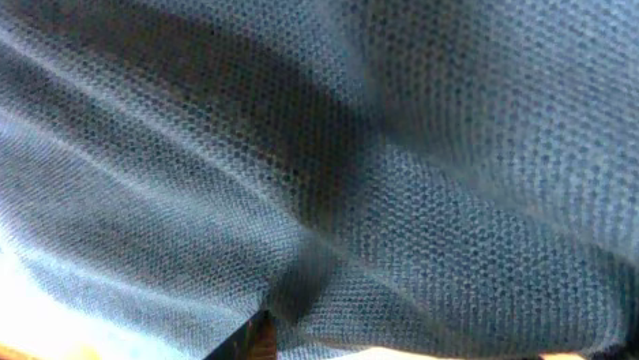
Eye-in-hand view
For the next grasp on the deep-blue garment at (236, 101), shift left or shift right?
left
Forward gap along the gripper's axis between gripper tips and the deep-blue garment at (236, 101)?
6 millimetres
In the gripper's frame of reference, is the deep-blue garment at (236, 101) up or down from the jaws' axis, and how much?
49 millimetres up
